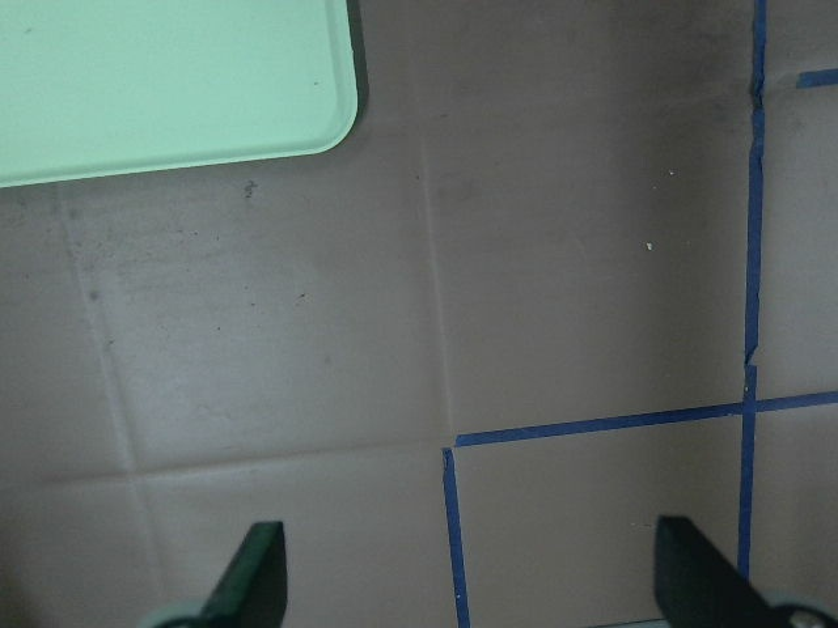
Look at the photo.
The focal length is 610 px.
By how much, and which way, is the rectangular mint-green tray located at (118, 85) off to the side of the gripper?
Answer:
Left: 21.1 centimeters.
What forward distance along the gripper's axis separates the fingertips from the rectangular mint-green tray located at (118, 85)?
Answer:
25.1 centimeters.
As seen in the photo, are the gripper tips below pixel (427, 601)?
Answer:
No.
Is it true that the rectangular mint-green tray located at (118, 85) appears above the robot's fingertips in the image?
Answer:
Yes.
